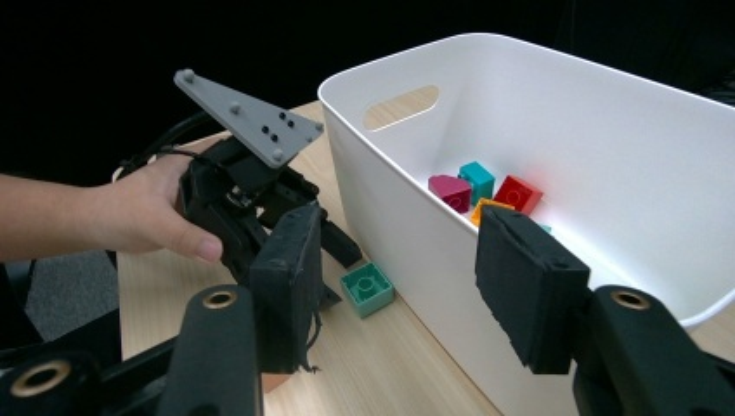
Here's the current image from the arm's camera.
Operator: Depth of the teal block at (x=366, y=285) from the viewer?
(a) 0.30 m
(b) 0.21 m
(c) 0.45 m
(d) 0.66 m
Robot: a
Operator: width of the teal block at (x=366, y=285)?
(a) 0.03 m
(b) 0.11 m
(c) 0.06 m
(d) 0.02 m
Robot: a
